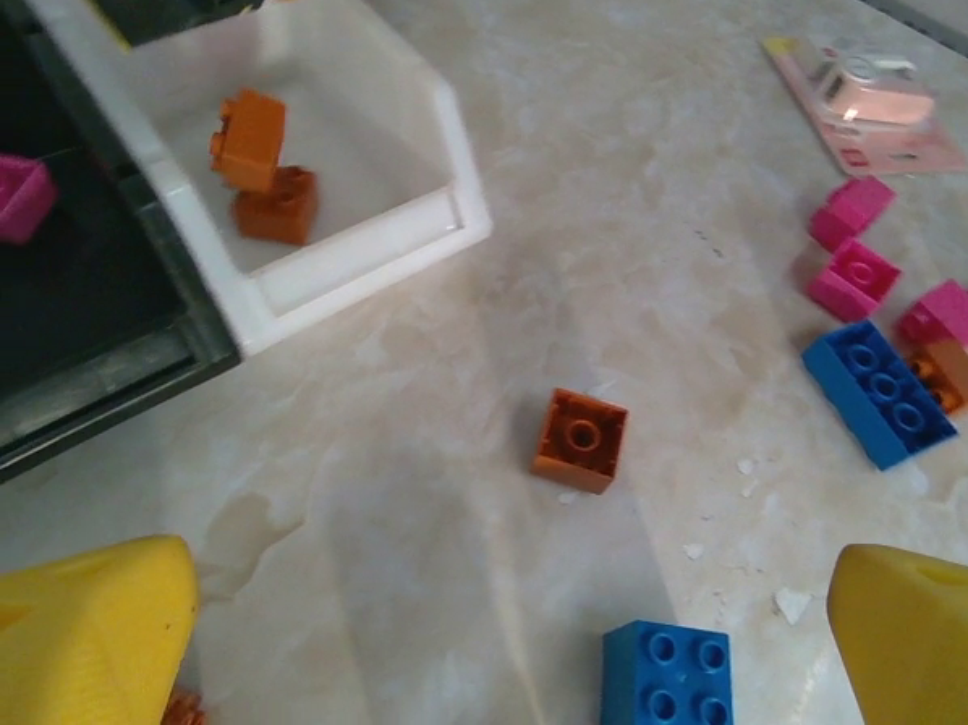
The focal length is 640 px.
Q1. For a person standing opposite the camera and facing it, which side of the orange-brown lego seen at (580, 440) is the orange-brown four-stud brick seen at (279, 216) on from their point of view, right or left?
A1. right

Q2. If the blue brick seen at (667, 672) were stacked directly on top of the orange-brown four-stud brick seen at (279, 216), which way would the blue brick seen at (667, 672) have to shift sideways in the image: right or left?
A2. left

Q3. If they were exactly equal in size, which would fill more of the frame: the orange-brown four-stud brick seen at (279, 216) or the blue brick seen at (667, 672)?
A3. the blue brick

Q4. Which is safer from a crop that removes the bottom part of the photo, the orange-brown lego seen at (580, 440) or the blue brick seen at (667, 672)?
A4. the orange-brown lego

Q5. Would you be wrong to say the blue brick seen at (667, 672) is in neither the centre nor the right of the picture?
A5. yes

